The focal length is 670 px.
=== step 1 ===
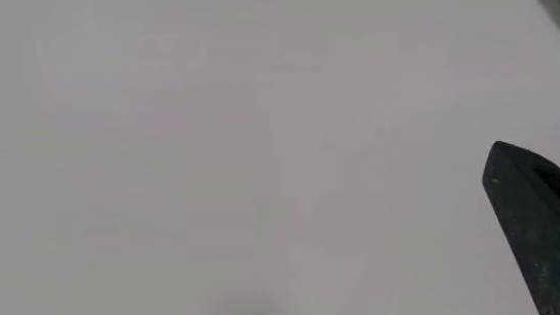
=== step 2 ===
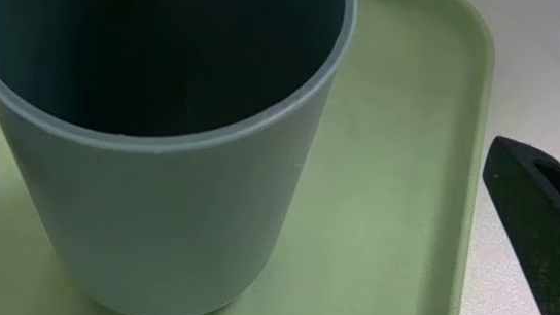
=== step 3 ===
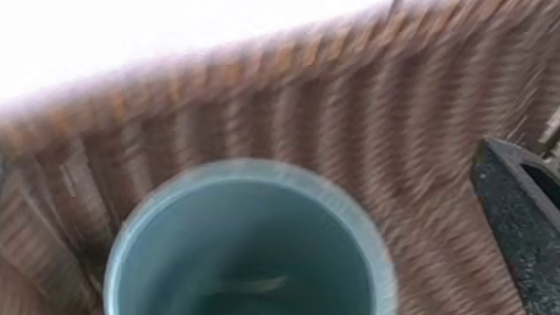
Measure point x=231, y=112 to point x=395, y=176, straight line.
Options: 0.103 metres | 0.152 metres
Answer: 0.103 metres
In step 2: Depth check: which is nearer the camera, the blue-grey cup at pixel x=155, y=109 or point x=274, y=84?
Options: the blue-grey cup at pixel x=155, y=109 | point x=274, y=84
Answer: point x=274, y=84
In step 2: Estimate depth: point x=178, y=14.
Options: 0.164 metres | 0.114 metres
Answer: 0.164 metres
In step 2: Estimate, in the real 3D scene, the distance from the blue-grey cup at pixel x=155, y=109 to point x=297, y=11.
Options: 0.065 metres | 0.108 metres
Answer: 0.065 metres
